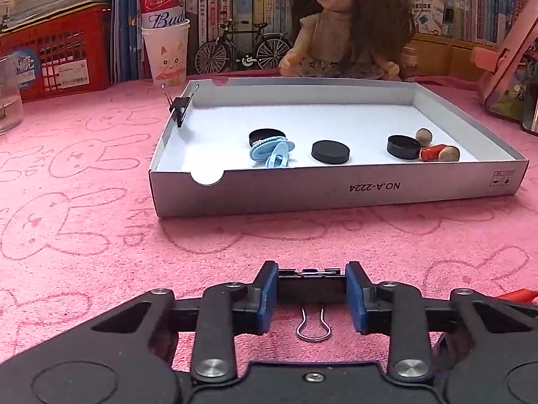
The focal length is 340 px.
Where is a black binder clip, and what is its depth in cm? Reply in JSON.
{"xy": [181, 103], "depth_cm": 30.0}
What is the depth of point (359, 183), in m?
0.225
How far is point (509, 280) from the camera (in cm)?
18.6
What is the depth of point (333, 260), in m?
0.193
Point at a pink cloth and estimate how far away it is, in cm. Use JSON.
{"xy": [60, 236], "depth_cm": 18.1}
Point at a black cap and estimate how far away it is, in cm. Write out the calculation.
Position in the image: (327, 152)
Edges: (311, 149), (349, 155)
Size in the image = √((349 − 311)² + (155 − 149)²) = 38 px
Physical size ≈ 3.3 cm
Depth = focal length × physical size ÷ size in the image = 340 × 3.3 ÷ 38 = 29.5 cm
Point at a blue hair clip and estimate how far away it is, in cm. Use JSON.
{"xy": [271, 150], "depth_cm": 27.7}
